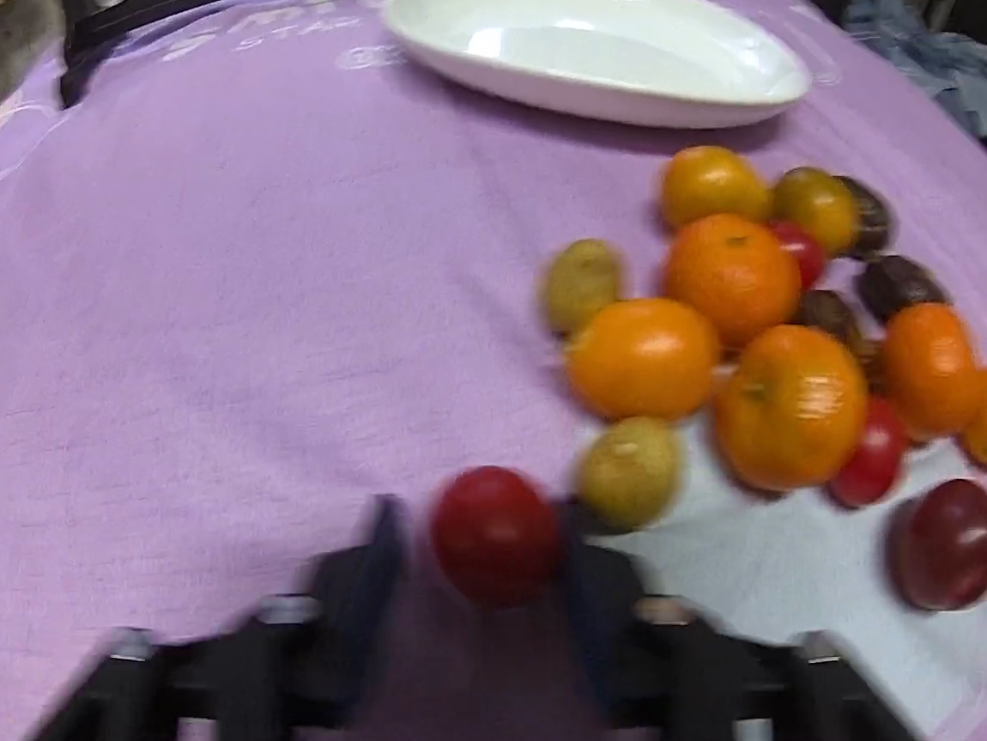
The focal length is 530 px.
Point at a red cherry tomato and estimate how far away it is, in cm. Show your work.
Pixel: (493, 531)
Edges: (446, 488), (544, 587)
Size in pixels = √((544 − 446)² + (587 − 488)²) = 139 px
Physical size ≈ 2.9 cm
Distance = focal length × physical size / size in pixels = 530 × 2.9 / 139 = 11.1 cm
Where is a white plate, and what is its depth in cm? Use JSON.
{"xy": [593, 44], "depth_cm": 28.4}
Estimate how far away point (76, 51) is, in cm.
28.0
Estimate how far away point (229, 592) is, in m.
0.11
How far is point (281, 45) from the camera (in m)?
0.28
